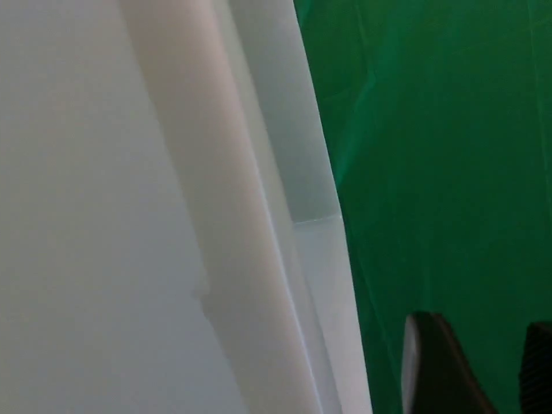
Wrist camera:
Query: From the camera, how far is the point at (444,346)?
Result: 9.5 centimeters
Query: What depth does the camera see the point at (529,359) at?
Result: 11.0 centimeters
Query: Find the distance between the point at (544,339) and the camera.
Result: 10.2 centimeters
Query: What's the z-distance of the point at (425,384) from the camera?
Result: 8.3 centimeters
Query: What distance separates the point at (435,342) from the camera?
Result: 9.6 centimeters
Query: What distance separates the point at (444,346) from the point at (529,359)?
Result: 2.9 centimeters
